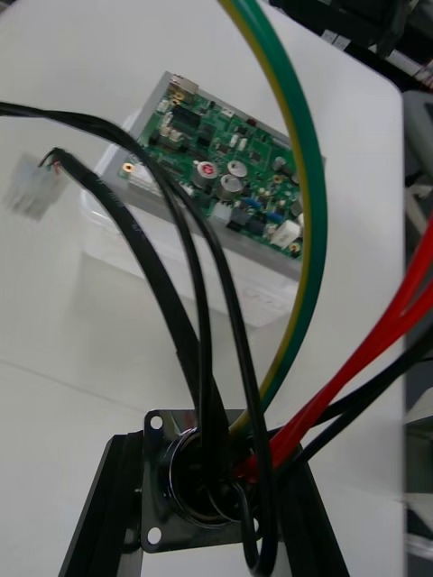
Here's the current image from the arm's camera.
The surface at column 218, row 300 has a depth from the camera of 40.1 centimetres.
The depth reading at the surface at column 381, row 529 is 40.0 centimetres.
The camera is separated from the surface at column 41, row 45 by 49.6 centimetres.
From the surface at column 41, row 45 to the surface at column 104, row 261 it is 35.1 centimetres.
